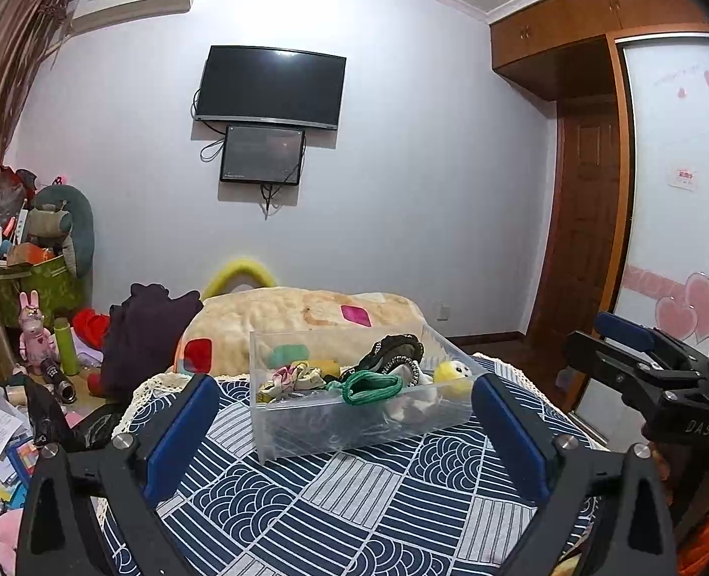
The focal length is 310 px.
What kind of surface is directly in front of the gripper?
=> It is a surface covered with a navy and white patterned cloth with a lacy edge.
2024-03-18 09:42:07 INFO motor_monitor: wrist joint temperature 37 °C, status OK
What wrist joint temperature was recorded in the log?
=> The log recorded a wrist joint temperature of 37 °C.
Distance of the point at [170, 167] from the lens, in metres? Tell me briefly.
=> Approximately 1.27 m.
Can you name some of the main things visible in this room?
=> Clear plastic bin, wall-mounted screens, patterned cloth, pink rabbit figure, wooden door
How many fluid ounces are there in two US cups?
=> 16 fluid ounces
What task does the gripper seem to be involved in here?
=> It seems to be sorting or picking up small items at an open container.
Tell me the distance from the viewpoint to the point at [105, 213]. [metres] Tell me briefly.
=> Around 1.20 m.
